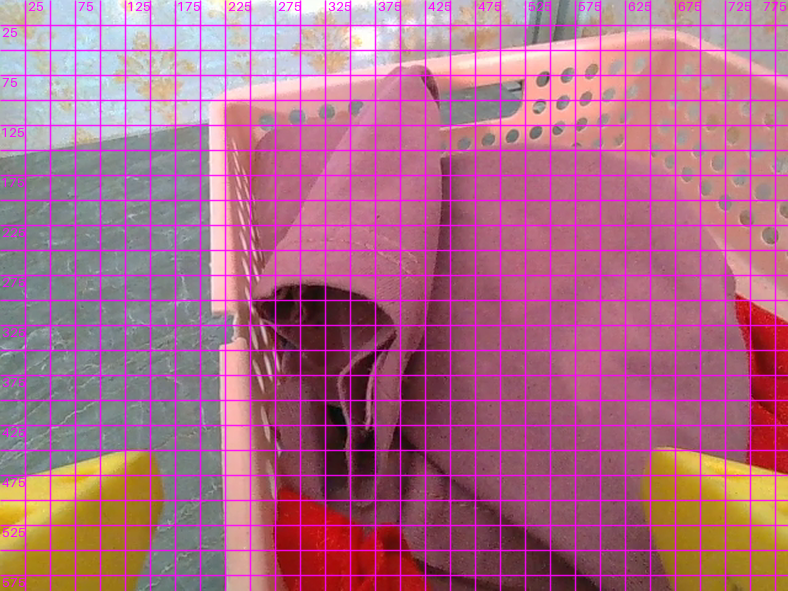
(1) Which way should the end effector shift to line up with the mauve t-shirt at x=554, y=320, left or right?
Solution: right
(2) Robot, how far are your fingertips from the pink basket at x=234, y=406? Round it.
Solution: about 4 cm
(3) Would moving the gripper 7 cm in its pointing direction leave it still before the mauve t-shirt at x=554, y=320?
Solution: no
